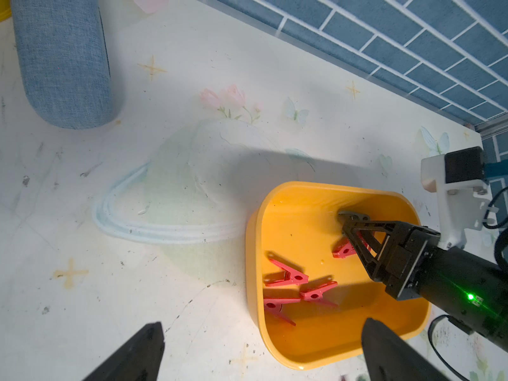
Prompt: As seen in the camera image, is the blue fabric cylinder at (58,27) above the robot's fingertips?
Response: Yes.

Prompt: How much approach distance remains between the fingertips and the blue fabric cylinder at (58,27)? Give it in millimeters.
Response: 166 mm.

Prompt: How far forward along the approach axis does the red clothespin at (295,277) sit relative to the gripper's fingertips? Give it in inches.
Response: Approx. 5.3 in.

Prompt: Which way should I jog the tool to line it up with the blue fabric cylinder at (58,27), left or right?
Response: Should be left.

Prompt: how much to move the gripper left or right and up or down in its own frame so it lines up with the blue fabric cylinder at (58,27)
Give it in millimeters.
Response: It's 176 mm left and 131 mm up.

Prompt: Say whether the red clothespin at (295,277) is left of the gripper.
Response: No

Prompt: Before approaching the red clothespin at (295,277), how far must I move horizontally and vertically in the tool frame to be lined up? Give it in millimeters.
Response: Move the gripper 41 mm right and 110 mm down.

